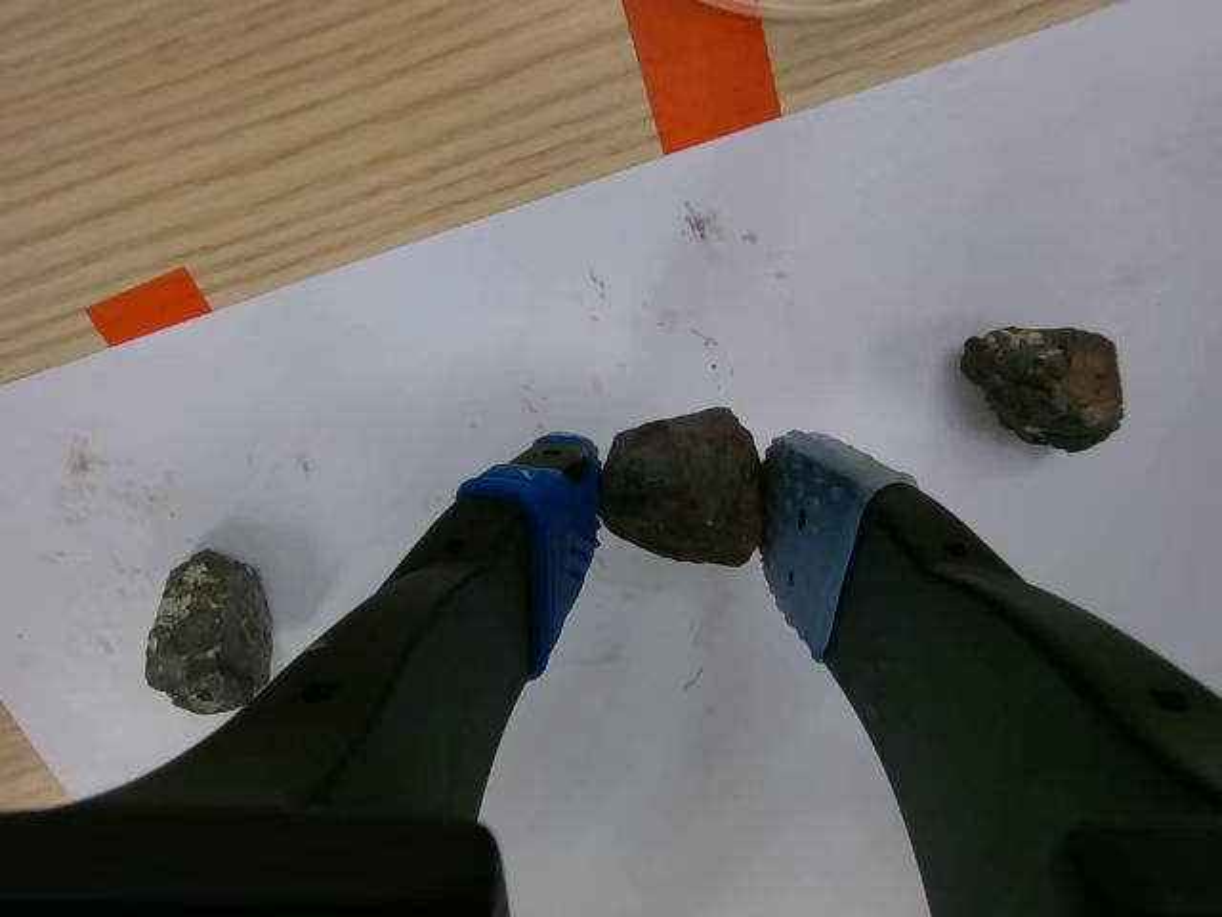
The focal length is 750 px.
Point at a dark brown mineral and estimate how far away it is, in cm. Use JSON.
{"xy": [1051, 381], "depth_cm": 11.5}
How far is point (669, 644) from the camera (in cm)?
15.4
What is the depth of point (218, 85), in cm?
11.7
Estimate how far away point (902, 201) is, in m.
0.12
